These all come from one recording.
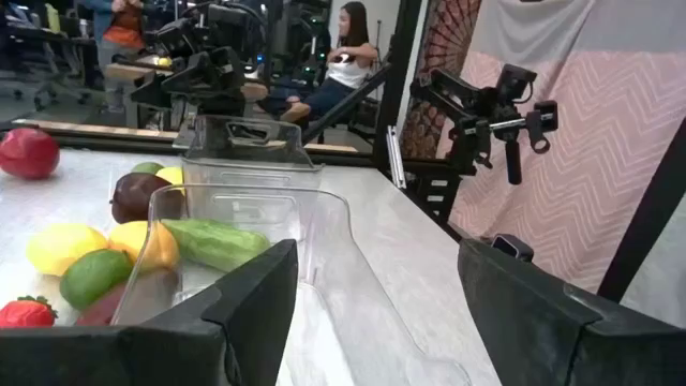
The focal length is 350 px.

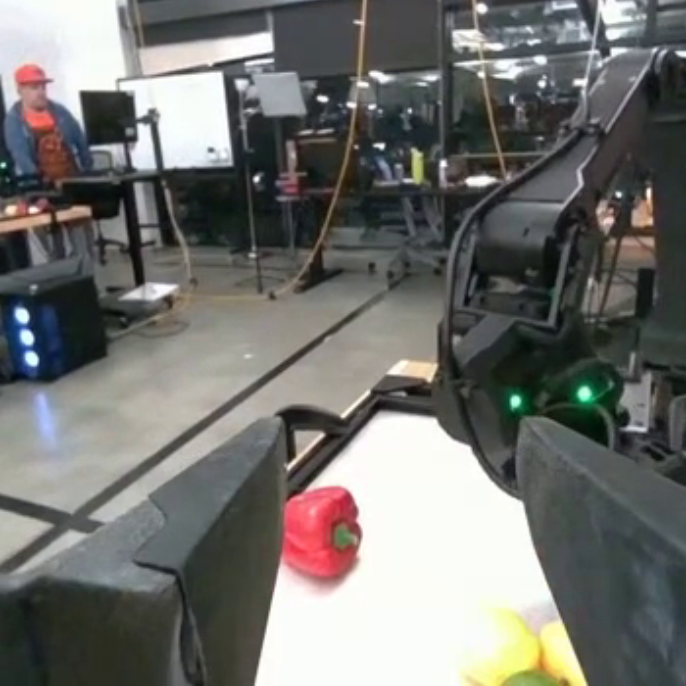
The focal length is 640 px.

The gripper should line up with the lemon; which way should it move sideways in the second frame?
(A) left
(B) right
(B)

